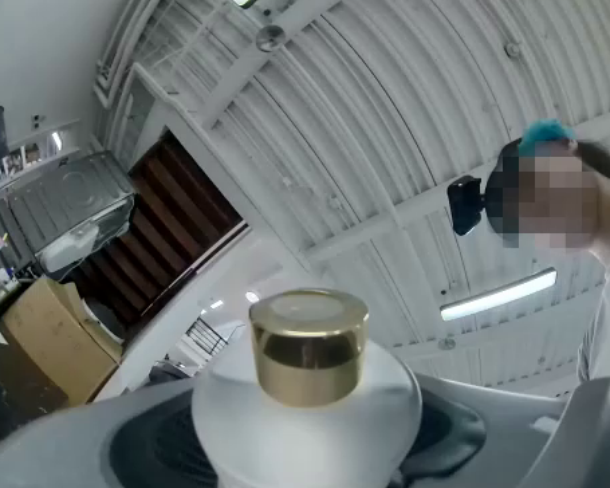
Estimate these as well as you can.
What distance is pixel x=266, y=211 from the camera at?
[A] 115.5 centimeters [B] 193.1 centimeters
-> [B] 193.1 centimeters
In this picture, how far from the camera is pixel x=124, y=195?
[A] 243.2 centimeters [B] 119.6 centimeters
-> [B] 119.6 centimeters
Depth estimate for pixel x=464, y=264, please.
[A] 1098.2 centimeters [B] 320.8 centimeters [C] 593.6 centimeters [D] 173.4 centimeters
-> [D] 173.4 centimeters
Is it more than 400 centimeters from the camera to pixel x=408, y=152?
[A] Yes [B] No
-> [B] No
